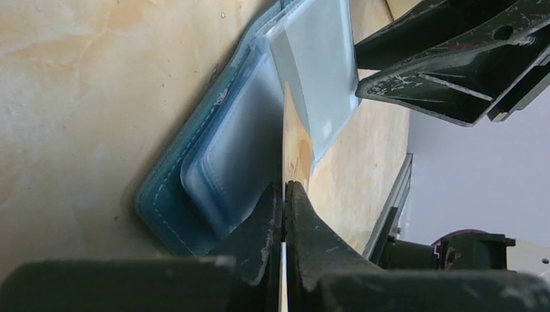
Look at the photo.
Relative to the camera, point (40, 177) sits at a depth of 8.3 centimetres.
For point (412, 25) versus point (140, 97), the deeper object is point (412, 25).
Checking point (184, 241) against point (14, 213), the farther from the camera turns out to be point (184, 241).
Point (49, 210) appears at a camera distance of 8.6 centimetres.
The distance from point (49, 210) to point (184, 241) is 4.3 centimetres.
